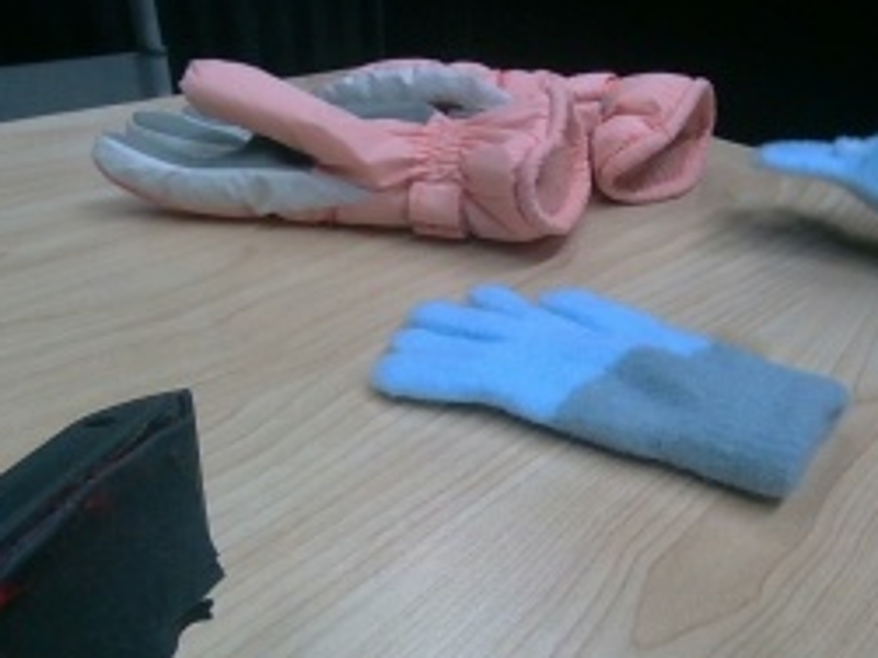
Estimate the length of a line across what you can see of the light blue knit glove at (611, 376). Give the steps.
Physical size ~ 13.3 cm
Endpoints: (406, 321), (825, 434)
Size in the image = sqrt((825 - 406)**2 + (434 - 321)**2) = 434 px
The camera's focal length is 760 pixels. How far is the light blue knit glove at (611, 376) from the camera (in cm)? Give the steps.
Distance from the camera = focal length * physical size / size in the image = 760 * 13.3 / 434 = 23.3 cm
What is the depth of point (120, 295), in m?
0.273
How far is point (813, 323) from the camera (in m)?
0.282
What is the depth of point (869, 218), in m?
0.381
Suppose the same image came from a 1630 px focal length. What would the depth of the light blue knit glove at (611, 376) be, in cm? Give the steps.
Distance from the camera = focal length * physical size / size in the image = 1630 * 13.3 / 434 = 50.0 cm
